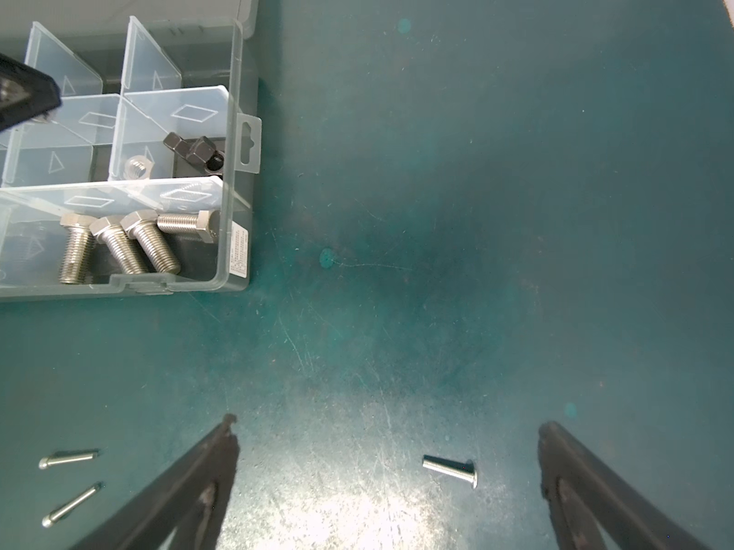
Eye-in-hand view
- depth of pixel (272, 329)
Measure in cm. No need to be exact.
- 25 cm.
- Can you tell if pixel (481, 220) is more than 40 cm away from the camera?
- No
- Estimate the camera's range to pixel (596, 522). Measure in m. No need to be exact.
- 0.07 m, roughly.
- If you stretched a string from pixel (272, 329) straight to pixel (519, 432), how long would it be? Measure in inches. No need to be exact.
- 8 in
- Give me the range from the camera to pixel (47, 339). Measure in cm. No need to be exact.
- I'd estimate 27 cm.
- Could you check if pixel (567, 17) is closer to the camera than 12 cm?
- No
